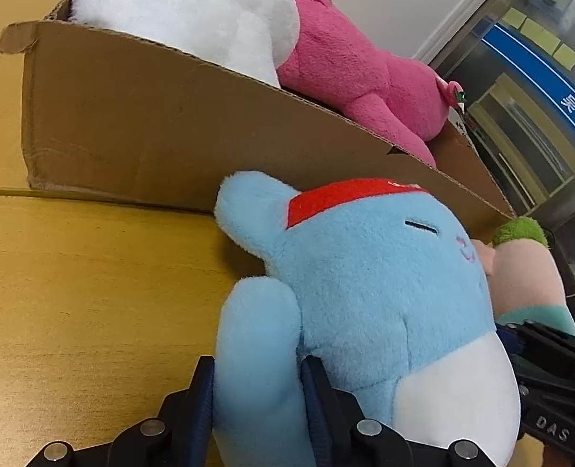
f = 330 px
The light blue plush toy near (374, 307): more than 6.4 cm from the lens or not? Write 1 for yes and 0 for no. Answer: 1
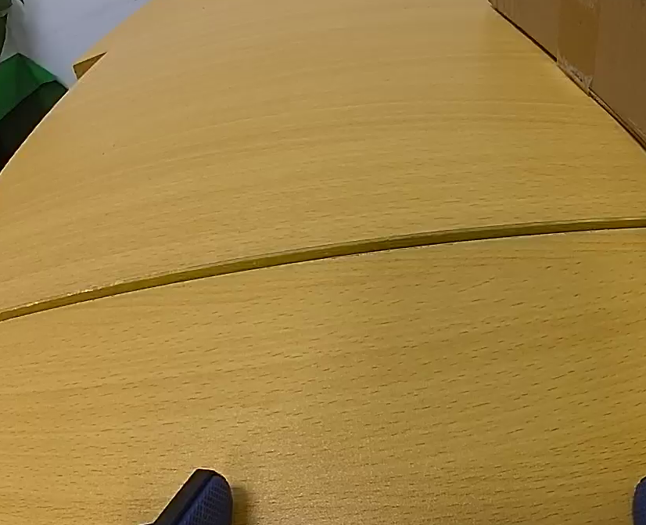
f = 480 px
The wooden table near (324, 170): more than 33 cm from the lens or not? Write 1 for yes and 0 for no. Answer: 0
